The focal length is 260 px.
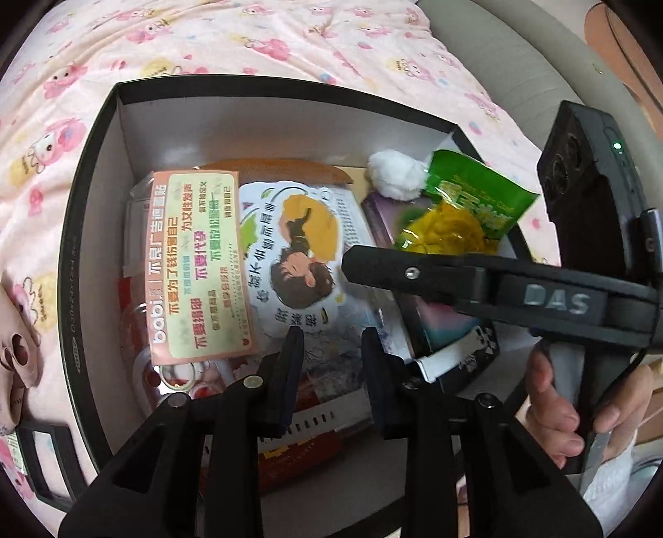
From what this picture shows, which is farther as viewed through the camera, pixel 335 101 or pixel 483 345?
pixel 483 345

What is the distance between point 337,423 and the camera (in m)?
0.124

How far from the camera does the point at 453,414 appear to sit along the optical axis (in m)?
0.063

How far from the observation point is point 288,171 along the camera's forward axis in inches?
6.95

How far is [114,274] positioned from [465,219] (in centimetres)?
23.5

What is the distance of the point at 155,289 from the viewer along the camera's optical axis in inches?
4.04

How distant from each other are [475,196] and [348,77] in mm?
225

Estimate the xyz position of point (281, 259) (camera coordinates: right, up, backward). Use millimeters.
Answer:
(-27, 6, -139)

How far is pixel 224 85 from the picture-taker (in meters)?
0.109

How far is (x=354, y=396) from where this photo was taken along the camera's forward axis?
135 mm

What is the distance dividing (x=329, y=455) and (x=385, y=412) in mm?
80

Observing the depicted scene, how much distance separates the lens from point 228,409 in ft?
0.212

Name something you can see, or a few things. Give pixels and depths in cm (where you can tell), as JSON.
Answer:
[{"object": "pink cloth", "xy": [16, 343]}, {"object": "round white sticker", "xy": [296, 257], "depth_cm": 14.4}, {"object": "bed", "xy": [232, 37]}, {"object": "long orange card", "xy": [199, 269], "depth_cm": 11.6}, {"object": "black box", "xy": [89, 174]}]

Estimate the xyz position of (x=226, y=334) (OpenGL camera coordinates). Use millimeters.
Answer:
(-49, -30, -113)

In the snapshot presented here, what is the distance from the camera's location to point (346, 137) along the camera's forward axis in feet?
0.613

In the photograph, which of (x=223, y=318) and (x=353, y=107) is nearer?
(x=223, y=318)

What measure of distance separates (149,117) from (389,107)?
0.563ft

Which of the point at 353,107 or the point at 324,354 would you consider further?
the point at 353,107
